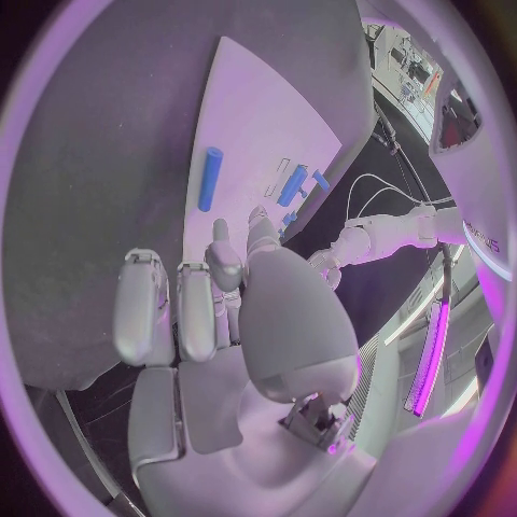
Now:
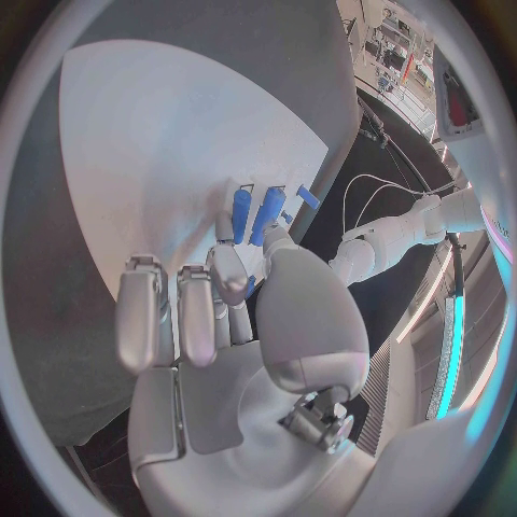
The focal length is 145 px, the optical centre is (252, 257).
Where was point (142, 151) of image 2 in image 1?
[243, 118]
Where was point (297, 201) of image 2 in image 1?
[312, 183]
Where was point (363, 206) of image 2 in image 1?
[366, 201]
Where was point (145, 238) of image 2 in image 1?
[224, 173]
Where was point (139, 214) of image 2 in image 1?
[227, 155]
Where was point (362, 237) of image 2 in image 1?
[361, 226]
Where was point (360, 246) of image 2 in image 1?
[359, 233]
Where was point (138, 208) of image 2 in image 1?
[228, 151]
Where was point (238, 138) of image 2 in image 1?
[287, 127]
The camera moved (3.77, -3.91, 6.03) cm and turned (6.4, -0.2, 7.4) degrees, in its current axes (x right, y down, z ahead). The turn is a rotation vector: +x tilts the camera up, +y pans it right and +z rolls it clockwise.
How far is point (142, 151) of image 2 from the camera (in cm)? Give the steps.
In image 1: (243, 118)
Lens distortion: too large to triangulate
Estimated depth: about 5.5 cm
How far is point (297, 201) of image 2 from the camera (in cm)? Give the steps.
In image 1: (312, 183)
Lens distortion: too large to triangulate
Estimated depth: about 29.3 cm
